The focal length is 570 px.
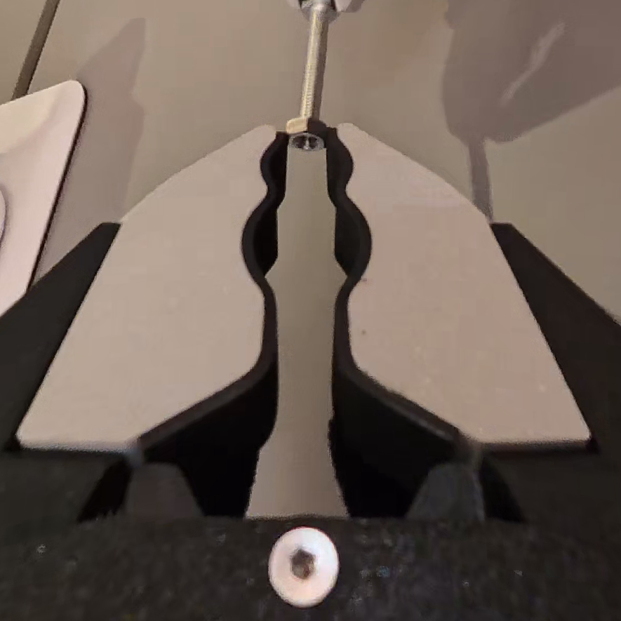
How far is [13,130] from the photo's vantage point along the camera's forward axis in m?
0.382

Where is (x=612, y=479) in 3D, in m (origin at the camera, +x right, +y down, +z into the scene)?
(0.032, 0.016, 0.065)

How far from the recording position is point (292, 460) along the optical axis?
0.661 feet

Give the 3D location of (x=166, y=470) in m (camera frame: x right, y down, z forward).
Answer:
(-0.015, 0.015, 0.065)

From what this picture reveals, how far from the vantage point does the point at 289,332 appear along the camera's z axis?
8.30 inches

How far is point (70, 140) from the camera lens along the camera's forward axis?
0.332 m

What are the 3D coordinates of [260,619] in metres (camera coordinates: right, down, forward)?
(-0.004, 0.024, 0.053)

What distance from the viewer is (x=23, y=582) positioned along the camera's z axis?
55 millimetres

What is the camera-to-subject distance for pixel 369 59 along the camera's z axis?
21.1cm

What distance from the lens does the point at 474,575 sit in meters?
0.055

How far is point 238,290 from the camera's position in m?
0.083

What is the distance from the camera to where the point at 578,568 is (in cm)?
5.6
